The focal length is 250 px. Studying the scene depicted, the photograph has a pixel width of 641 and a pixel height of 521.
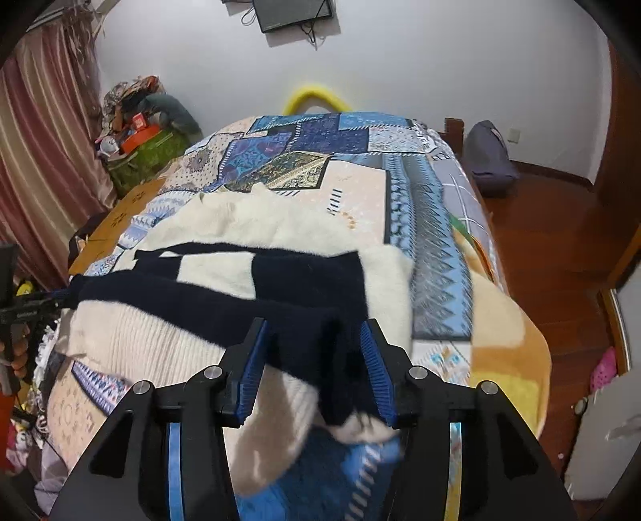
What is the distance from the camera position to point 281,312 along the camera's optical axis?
0.475ft

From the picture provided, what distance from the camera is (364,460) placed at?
0.465ft

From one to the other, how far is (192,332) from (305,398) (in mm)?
85

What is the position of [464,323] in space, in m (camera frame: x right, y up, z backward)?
(0.130, -0.049, -0.180)

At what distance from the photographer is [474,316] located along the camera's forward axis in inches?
7.10

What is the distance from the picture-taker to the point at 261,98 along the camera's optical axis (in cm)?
126.6

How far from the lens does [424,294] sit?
0.670ft

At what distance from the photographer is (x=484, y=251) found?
28.6 cm

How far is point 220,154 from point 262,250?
0.55 metres

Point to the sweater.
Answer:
(248,297)

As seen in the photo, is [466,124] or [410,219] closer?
[410,219]

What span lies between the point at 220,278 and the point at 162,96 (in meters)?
1.73

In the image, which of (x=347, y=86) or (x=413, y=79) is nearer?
(x=413, y=79)

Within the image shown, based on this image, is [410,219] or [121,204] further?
[121,204]

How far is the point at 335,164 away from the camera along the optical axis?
359 millimetres

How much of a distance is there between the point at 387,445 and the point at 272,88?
1.63m

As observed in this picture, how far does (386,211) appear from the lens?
0.27 meters

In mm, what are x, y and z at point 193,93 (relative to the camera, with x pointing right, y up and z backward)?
(-829, 1193, -1254)
